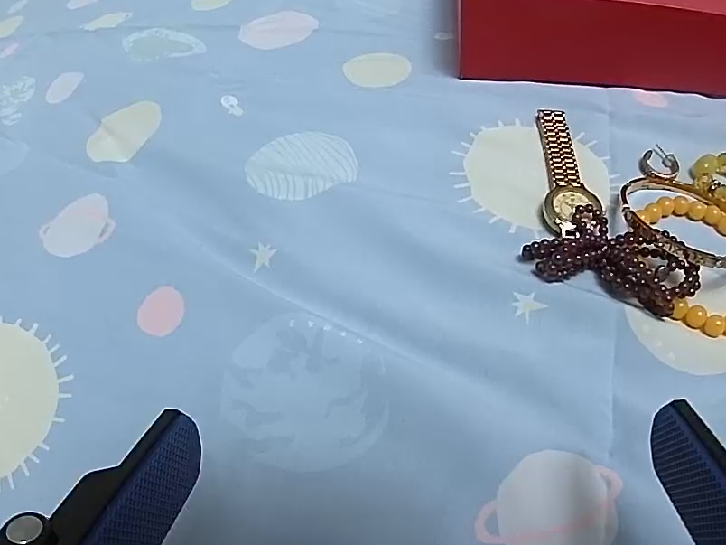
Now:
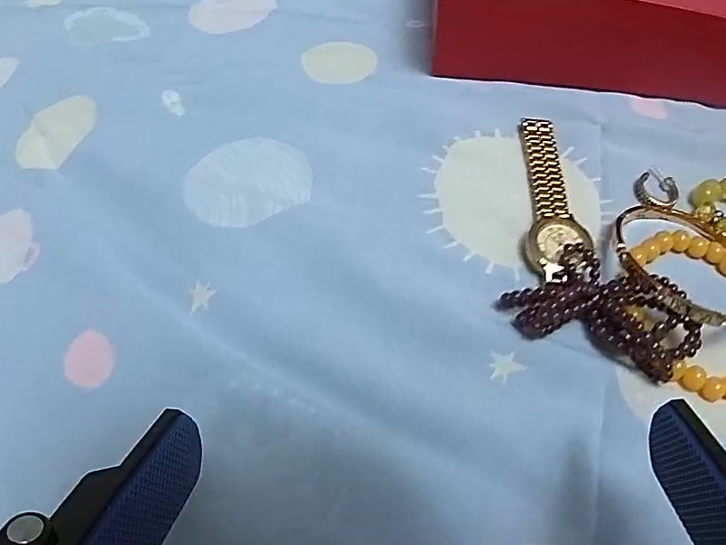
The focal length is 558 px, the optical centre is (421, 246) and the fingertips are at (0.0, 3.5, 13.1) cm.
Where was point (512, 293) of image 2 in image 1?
[531, 244]
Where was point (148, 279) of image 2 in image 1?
[214, 245]
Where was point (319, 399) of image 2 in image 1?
[366, 333]
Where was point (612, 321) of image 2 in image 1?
[620, 267]
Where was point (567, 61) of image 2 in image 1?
[578, 61]
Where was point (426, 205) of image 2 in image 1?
[457, 181]
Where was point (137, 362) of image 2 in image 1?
[205, 311]
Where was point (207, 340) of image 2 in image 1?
[268, 291]
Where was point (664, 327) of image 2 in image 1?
[665, 269]
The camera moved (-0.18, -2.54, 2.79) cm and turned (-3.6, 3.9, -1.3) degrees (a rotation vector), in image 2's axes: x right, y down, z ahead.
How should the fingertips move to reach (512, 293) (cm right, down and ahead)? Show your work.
In image 1: (531, 244)
Lens distortion: small
Corrected for the turn = (531, 244) rotated by (3.6, -3.9, 1.3) degrees = (493, 211)
Shift in y = 211 - 293 = -82 px
Pixels from centre = 211 - 246 = -35 px
Depth = (focal length × move down - pixels from centre × move ahead) / shift = (558 × (-2.54) - (-35) × 2.79) / (-82) = (-1417.32 - (-97.65)) / (-82) = -1319.67 / (-82) = 16.1 cm
Right of the camera = (x - centre x) × depth / focal length = (512 - 421) × 16.1 / 558 = 2.6 cm
Down from the camera = (y - centre y) × depth / focal length = (293 - 246) × 16.1 / 558 = 1.4 cm
From the fingertips = (right, down, depth) - fingertips = (2.6, 1.4, 16.1) - (0.0, 3.5, 13.1) = (2.6, -2.1, 3.0) cm
If I closed now, would that point be between the fingertips? no
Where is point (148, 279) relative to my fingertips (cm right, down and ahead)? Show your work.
In image 1: (214, 245)
Lens distortion: significant, but it mostly cancels in the depth
Corrected for the turn = (214, 245) rotated by (3.6, -3.9, 1.3) degrees = (170, 204)
Shift in y = 204 - 279 = -75 px
Pixels from centre = 204 - 246 = -42 px
Depth = (focal length × move down - pixels from centre × move ahead) / shift = (558 × (-2.54) - (-42) × 2.79) / (-75) = (-1417.32 - (-117.18)) / (-75) = -1300.14 / (-75) = 17.3 cm
Right of the camera ≈ -9.3 cm
Down from the camera ≈ 1.1 cm
From the fingertips = (right, down, depth) - fingertips = (-9.3, 1.1, 17.3) - (0.0, 3.5, 13.1) = (-9.3, -2.4, 4.2) cm
If I closed now, would that point be between the fingertips? no
